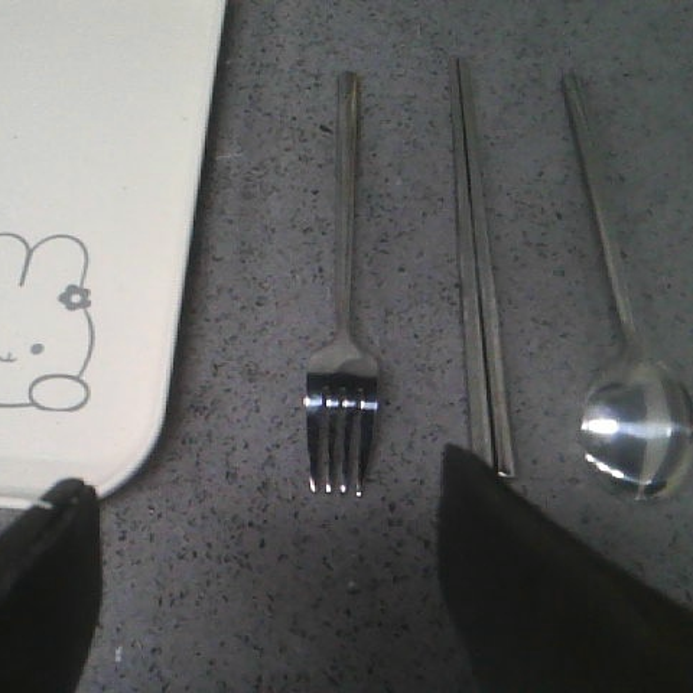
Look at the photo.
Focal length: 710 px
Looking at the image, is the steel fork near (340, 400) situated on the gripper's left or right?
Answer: Right.
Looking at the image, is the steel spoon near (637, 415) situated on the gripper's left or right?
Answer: Right.
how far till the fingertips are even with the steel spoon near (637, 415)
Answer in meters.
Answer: Approx. 0.12 m.
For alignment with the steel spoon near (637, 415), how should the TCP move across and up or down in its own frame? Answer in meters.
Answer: Right: 0.12 m and down: 0.04 m.
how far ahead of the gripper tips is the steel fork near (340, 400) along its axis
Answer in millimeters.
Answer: Approx. 118 mm.
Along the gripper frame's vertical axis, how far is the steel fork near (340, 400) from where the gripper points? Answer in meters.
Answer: Down: 0.04 m.
